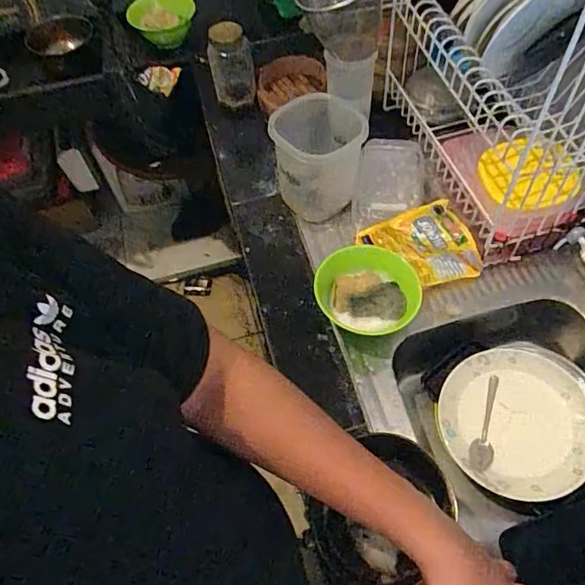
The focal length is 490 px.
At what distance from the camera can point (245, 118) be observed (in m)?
1.065

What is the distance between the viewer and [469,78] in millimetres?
660

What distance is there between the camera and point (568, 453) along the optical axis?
2.226 feet

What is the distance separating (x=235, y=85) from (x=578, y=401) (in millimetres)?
850

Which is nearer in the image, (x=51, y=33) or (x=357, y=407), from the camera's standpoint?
(x=357, y=407)

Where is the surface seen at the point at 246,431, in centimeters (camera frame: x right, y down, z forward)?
(-3.9, 12.0, 42.2)

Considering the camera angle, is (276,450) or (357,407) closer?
(276,450)

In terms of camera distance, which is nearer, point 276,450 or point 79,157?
point 276,450

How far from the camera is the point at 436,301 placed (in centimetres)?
75.3

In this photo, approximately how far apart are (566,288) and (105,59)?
1.062 meters

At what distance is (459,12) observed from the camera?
2.460ft

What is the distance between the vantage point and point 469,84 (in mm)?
664

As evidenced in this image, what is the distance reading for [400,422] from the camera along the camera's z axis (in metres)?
0.679

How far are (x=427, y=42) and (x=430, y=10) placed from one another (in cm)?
5.6

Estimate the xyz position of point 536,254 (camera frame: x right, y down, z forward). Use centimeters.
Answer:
(39.4, -6.2, 78.4)

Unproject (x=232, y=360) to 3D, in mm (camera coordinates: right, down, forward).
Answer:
(-51, 59, 424)

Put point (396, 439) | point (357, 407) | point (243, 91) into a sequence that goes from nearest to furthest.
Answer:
point (396, 439), point (357, 407), point (243, 91)

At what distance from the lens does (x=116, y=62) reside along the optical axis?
3.736 ft

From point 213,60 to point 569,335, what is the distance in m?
0.811

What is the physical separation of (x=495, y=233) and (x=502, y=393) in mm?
245

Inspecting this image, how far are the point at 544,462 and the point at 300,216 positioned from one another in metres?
0.536

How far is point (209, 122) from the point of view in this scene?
1.114 m

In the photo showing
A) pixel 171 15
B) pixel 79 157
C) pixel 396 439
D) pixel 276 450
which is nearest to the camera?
pixel 276 450
